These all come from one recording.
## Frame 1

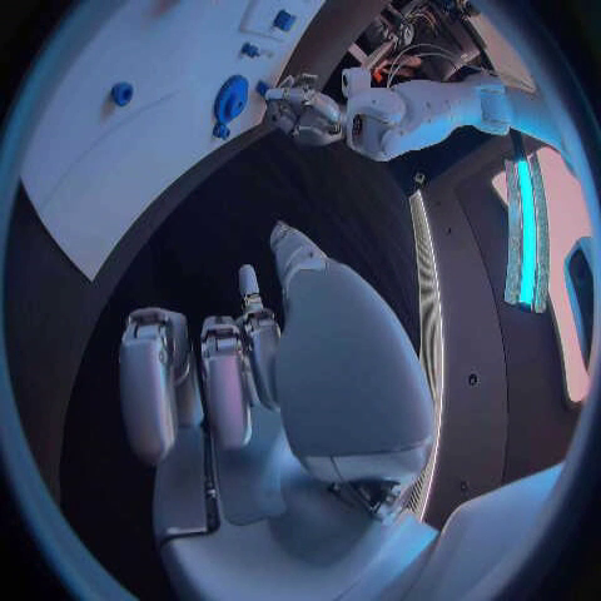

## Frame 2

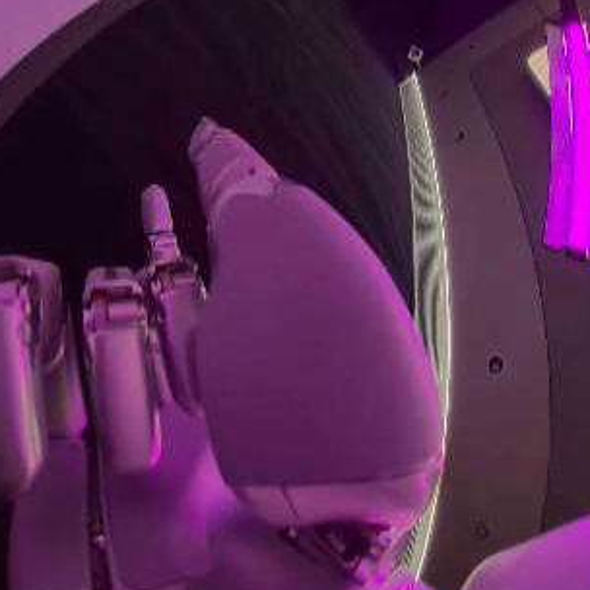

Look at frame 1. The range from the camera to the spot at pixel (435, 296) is 4.3 ft.
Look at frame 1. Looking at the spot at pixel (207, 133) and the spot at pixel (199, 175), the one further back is the spot at pixel (199, 175).
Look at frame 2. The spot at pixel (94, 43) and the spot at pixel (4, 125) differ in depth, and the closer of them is the spot at pixel (4, 125).
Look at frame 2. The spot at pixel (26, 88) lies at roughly 0.4 ft from the camera.
